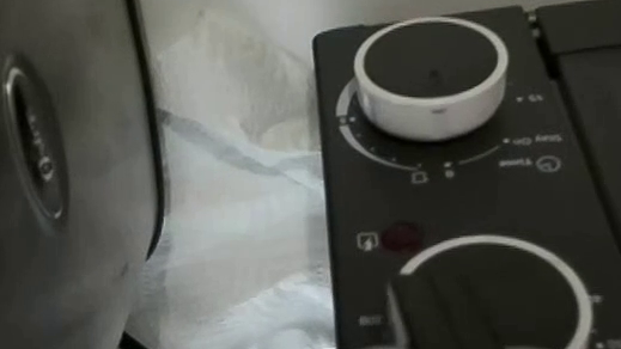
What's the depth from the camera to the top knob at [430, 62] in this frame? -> The top knob at [430, 62] sits about 241 millimeters away.
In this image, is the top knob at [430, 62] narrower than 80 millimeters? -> yes
